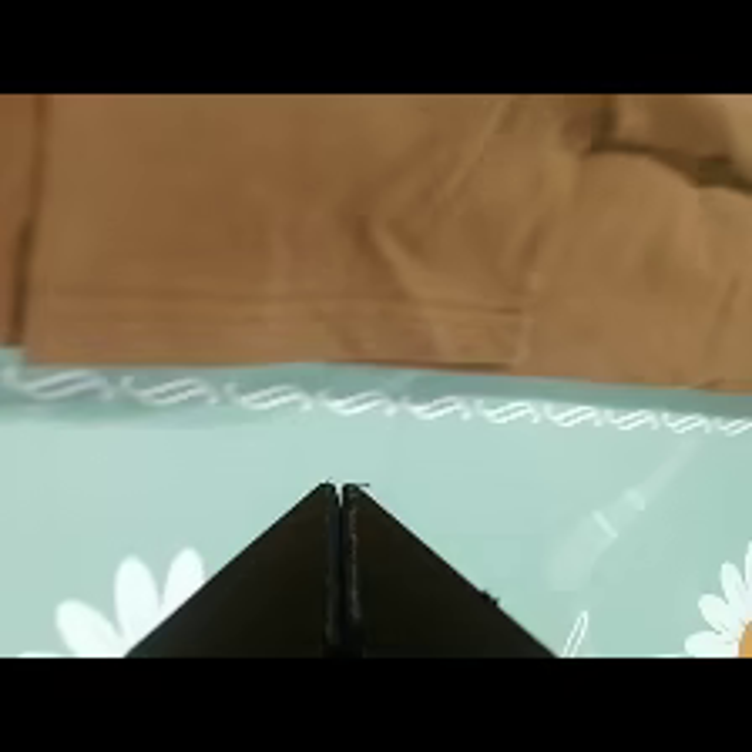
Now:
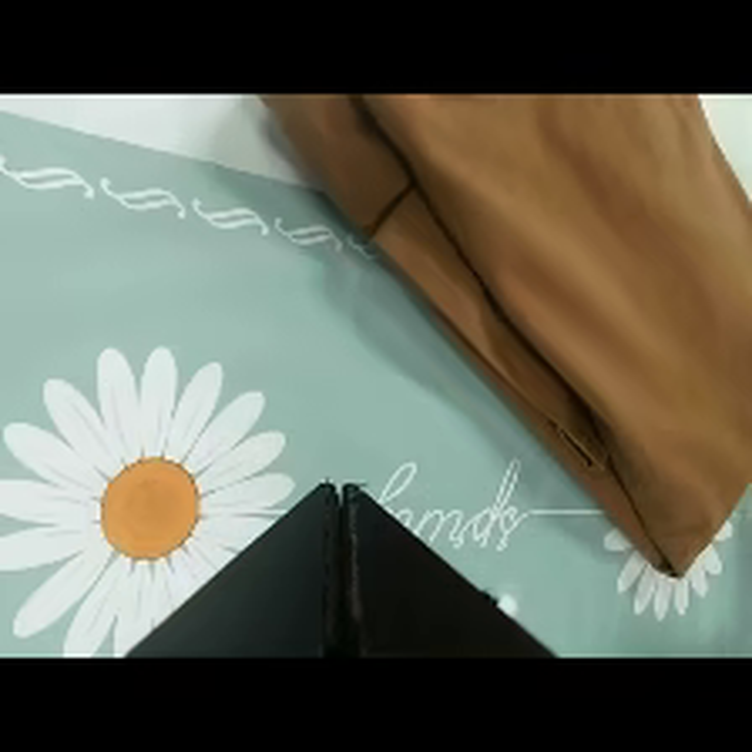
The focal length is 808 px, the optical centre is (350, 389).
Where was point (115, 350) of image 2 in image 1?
[135, 559]
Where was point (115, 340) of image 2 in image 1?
[134, 547]
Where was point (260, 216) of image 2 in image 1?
[300, 390]
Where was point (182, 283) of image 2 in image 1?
[211, 476]
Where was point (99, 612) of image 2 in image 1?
out of view
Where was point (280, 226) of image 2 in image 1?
[323, 398]
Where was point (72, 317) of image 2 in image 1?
[86, 529]
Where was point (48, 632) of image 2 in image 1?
out of view
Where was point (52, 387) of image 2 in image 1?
[64, 607]
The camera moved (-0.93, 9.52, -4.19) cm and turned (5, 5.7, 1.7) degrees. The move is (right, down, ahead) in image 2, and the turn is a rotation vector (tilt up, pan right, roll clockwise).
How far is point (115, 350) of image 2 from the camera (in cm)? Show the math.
Same point in image 1: (135, 559)
Lens distortion: small
Without the rotation = (135, 559) rotated by (-5, -5.7, -1.7) degrees = (47, 649)
Disparity in y = 649 - 350 = 299 px
Pixels from centre = 649 - 389 = 260 px
Depth = (focal length * move down - pixels from centre * move ahead) / disparity = (808 * 9.52 - 260 * (-4.19)) / 299 = (7692.16 - (-1089.4)) / 299 = 8781.56 / 299 = 29.4 cm
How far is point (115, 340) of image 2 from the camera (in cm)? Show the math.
Same point in image 1: (134, 547)
Lens distortion: small
Without the rotation = (134, 547) rotated by (-5, -5.7, -1.7) degrees = (45, 636)
Disparity in y = 636 - 340 = 296 px
Pixels from centre = 636 - 389 = 247 px
Depth = (focal length * move down - pixels from centre * move ahead) / disparity = (808 * 9.52 - 247 * (-4.19)) / 296 = (7692.16 - (-1034.93)) / 296 = 8727.09 / 296 = 29.5 cm
